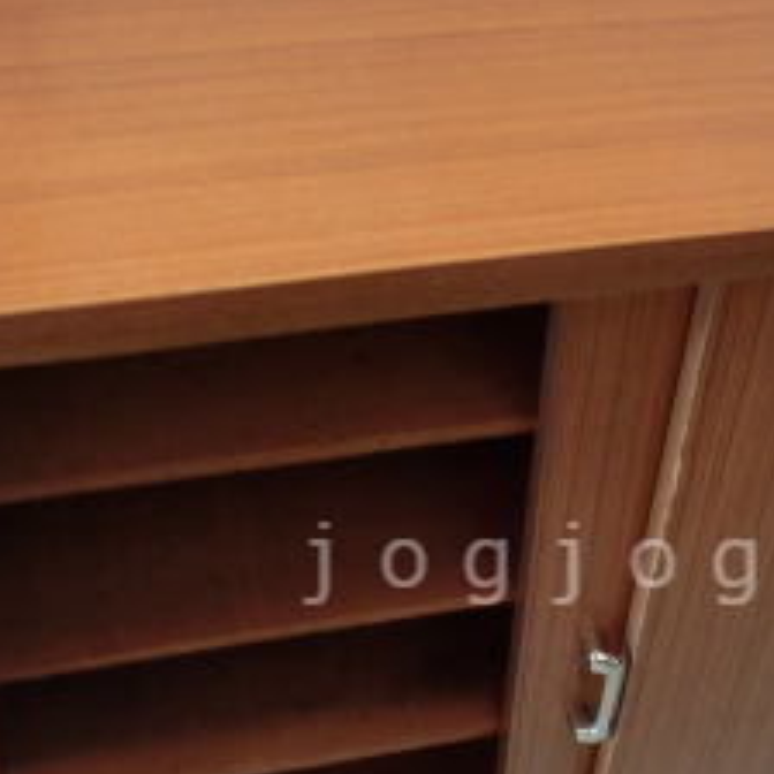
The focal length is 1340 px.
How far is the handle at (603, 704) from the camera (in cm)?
107.1
